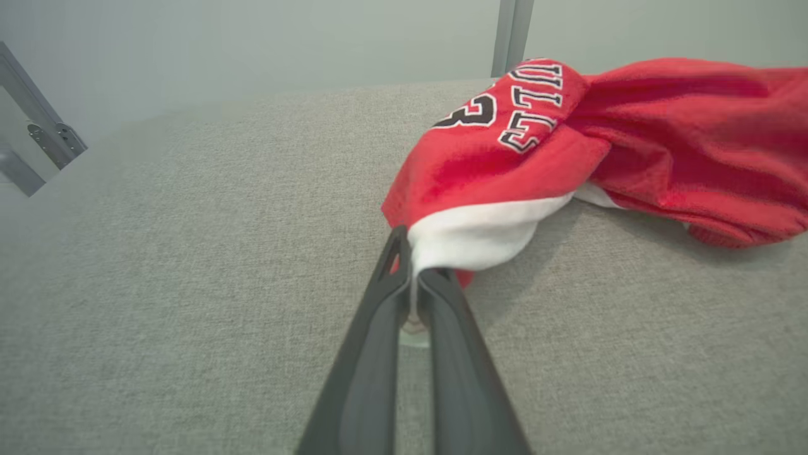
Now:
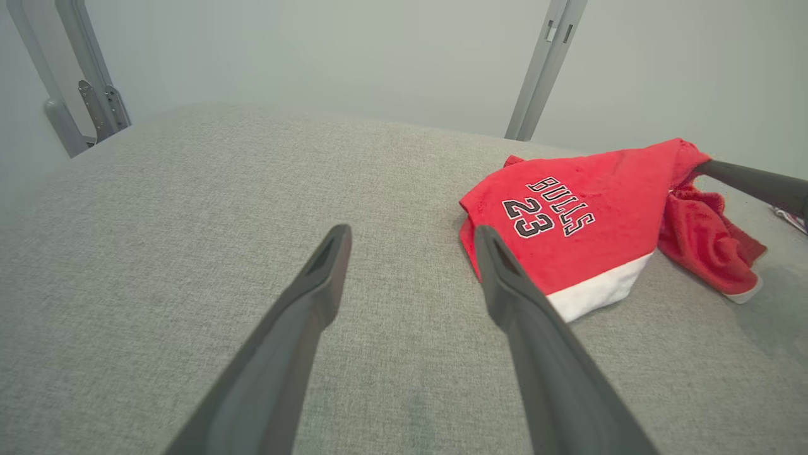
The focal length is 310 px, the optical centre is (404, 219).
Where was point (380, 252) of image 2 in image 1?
[372, 246]
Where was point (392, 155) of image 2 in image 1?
[366, 124]
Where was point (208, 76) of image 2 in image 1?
[157, 87]
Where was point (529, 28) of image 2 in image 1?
out of view
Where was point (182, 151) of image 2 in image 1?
[122, 177]
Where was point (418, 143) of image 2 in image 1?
[394, 103]
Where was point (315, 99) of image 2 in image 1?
[277, 85]
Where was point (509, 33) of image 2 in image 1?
out of view
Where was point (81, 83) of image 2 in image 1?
[30, 128]
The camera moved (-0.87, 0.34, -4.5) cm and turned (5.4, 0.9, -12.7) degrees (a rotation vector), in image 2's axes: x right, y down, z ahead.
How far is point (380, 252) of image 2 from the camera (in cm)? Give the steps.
Same point in image 1: (372, 246)
Lens distortion: small
Corrected for the turn = (372, 246) rotated by (-5.4, -0.9, 12.7) degrees = (358, 267)
Disparity in x = 358 - 380 = -22 px
Pixels from centre = 358 - 404 = -46 px
Depth = (focal length * move right - pixels from centre * move ahead) / disparity = (310 * (-0.87) - (-46) * (-4.5)) / (-22) = (-269.7 - 207) / (-22) = -476.7 / (-22) = 21.7 cm
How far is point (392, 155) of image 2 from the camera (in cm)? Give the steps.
Same point in image 1: (366, 124)
Lens distortion: small
Corrected for the turn = (366, 124) rotated by (-5.4, -0.9, 12.7) degrees = (380, 148)
Disparity in x = 380 - 392 = -12 px
Pixels from centre = 380 - 404 = -24 px
Depth = (focal length * move right - pixels from centre * move ahead) / disparity = (310 * (-0.87) - (-24) * (-4.5)) / (-12) = (-269.7 - 108) / (-12) = -377.7 / (-12) = 31.5 cm
